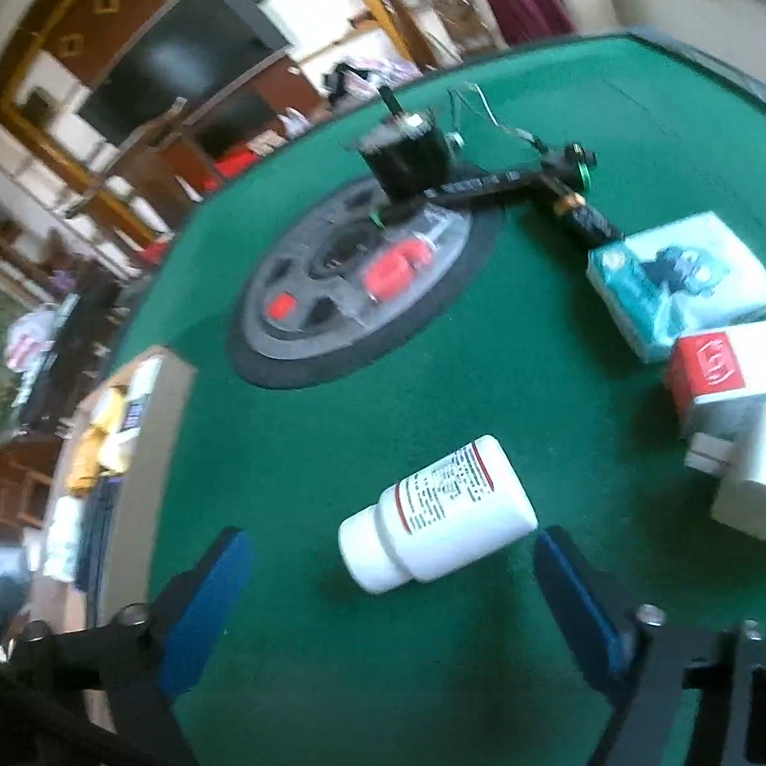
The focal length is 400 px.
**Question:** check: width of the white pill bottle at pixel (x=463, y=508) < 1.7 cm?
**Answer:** no

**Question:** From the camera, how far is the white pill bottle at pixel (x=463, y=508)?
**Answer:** Estimated at 11.7 cm.

